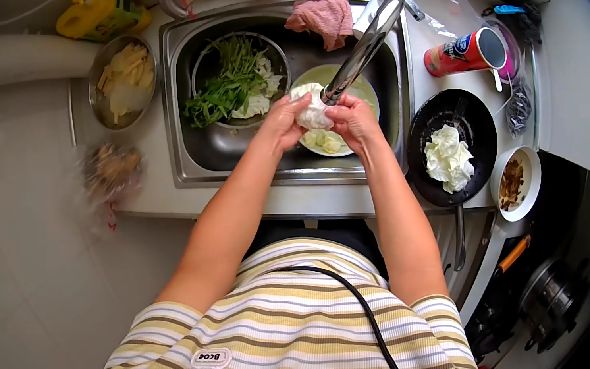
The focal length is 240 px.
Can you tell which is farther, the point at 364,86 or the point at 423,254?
the point at 364,86

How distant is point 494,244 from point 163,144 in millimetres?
1008

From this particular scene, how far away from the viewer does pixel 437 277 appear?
0.292 metres

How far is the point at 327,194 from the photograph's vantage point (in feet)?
1.807

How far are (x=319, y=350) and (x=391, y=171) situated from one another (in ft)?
0.927

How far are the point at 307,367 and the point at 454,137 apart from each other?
49.1 centimetres

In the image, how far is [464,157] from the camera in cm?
46.3

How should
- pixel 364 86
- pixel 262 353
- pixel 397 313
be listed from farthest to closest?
pixel 364 86 > pixel 397 313 > pixel 262 353

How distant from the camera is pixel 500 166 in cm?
42.6

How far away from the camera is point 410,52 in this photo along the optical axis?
1.432 feet

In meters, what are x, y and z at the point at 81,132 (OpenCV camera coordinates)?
(-0.641, -0.169, 0.512)

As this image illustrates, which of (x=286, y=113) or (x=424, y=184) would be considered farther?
(x=424, y=184)

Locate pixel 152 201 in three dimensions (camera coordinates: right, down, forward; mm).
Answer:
(-392, 45, 588)

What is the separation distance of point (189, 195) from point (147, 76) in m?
0.327

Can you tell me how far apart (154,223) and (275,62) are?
2.425ft

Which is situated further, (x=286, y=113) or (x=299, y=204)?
(x=299, y=204)

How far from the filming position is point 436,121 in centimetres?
47.2

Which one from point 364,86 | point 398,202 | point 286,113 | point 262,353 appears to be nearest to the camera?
point 262,353

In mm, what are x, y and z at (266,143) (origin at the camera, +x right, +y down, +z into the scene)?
(-47, -69, 402)

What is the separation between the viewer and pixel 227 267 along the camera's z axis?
0.317 metres

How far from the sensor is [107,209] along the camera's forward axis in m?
0.480

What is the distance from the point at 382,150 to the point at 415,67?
25.3cm

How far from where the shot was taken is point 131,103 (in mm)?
480
